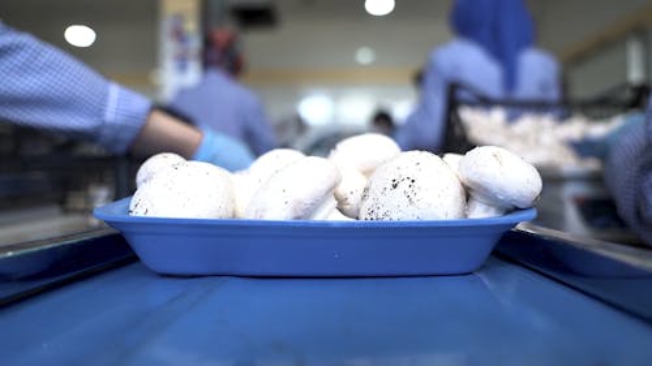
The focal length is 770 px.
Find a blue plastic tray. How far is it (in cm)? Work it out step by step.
Pixel: (309, 245)
Edges: (98, 218), (532, 218)
Size in pixels = 532 − 98 = 434 px
True size ≈ 21.2 cm
Depth = focal length × true size / size in pixels = 770 × 21.2 / 434 = 37.6 cm
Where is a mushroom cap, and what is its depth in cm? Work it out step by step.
Pixel: (185, 193)
Edges: (132, 198), (232, 188)
Size in pixels = √((232 − 132)² + (198 − 188)²) = 100 px
True size ≈ 5.1 cm
Depth = focal length × true size / size in pixels = 770 × 5.1 / 100 = 39.3 cm
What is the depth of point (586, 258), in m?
0.36
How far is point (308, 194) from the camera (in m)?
0.37
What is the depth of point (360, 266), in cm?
38.1
